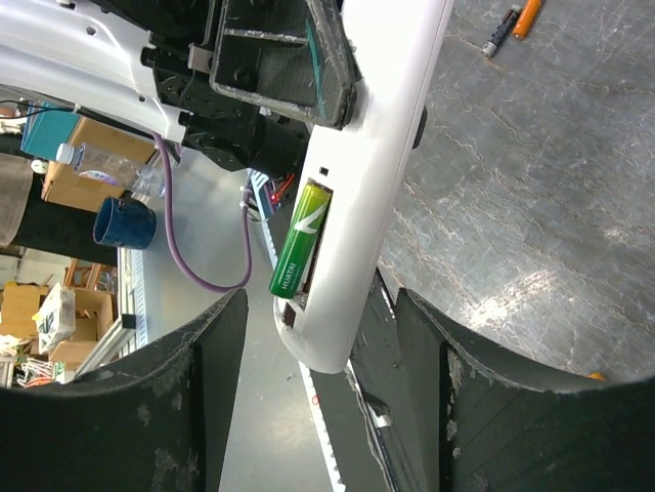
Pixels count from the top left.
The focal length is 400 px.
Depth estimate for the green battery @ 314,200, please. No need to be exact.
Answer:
140 mm
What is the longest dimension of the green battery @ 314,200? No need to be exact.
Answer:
44 mm
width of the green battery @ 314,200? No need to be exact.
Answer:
11 mm
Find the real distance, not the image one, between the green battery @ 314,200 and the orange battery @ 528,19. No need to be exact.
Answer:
295 mm
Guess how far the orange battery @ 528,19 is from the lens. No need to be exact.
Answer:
318 mm
